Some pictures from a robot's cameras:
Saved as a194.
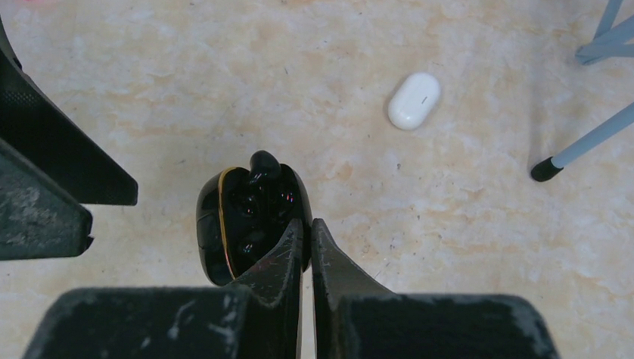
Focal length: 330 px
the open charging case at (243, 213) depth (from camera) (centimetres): 14.6
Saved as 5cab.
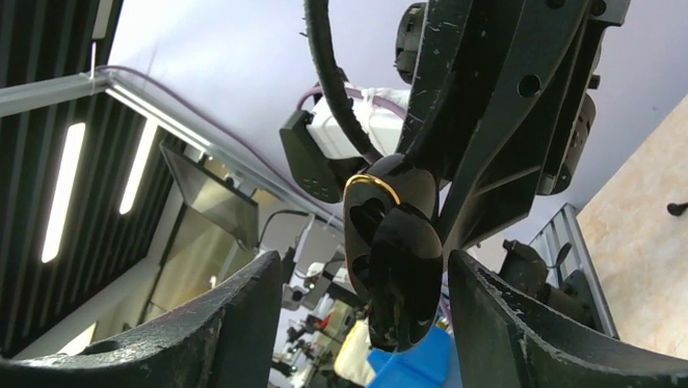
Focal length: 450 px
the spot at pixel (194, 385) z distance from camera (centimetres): 7.5
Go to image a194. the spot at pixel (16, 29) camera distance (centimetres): 34.0
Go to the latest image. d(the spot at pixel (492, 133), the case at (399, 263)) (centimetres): 7.2
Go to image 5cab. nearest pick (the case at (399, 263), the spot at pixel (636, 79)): case at (399, 263)
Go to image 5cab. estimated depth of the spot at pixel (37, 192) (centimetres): 296.8
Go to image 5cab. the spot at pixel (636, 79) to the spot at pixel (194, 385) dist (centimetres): 80.5
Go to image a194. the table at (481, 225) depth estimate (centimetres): 34.0
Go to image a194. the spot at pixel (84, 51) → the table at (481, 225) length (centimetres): 45.5
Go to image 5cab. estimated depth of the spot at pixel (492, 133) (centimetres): 16.5
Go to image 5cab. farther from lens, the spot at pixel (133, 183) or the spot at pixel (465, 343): spot at pixel (133, 183)
